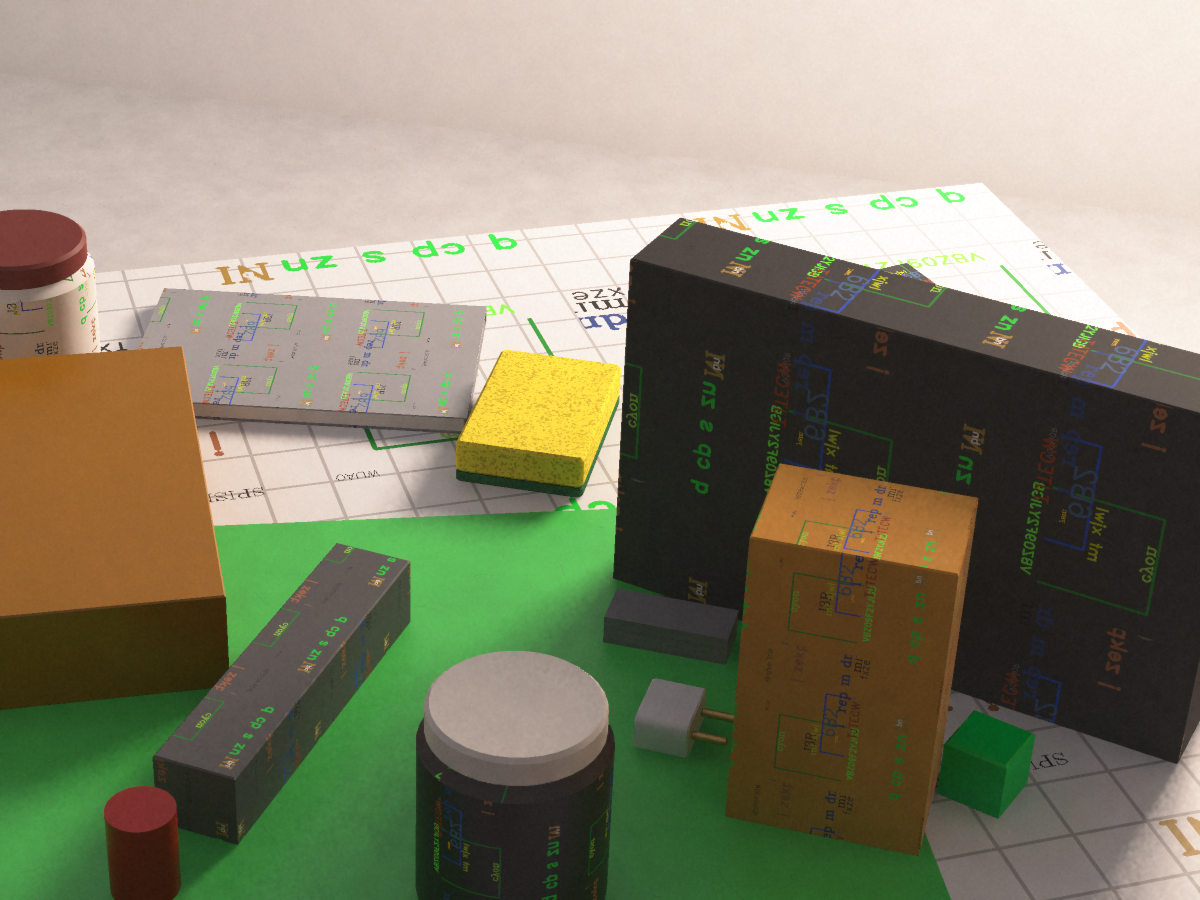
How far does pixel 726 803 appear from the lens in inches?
44.29

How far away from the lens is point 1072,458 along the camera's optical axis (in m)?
1.127

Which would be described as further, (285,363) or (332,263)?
(332,263)

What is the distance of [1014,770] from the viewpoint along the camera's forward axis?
44.59 inches

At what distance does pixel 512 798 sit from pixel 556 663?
0.241ft

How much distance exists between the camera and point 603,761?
1022mm

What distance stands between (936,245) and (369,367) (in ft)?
1.399

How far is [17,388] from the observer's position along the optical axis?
1330mm

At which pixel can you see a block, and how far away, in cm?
(986, 764), 112.6 cm

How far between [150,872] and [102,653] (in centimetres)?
15.4

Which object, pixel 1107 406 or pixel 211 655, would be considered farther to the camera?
pixel 211 655

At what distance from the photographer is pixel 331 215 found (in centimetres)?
359.3

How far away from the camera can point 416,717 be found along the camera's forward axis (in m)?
1.184

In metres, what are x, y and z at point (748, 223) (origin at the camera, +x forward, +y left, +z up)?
(1.671, -0.102, 0.156)

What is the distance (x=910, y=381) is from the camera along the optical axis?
1.150 meters

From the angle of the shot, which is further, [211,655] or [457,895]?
[211,655]

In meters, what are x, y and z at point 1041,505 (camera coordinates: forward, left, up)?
(1.146, -0.208, -0.026)

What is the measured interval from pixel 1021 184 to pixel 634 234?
2191 millimetres
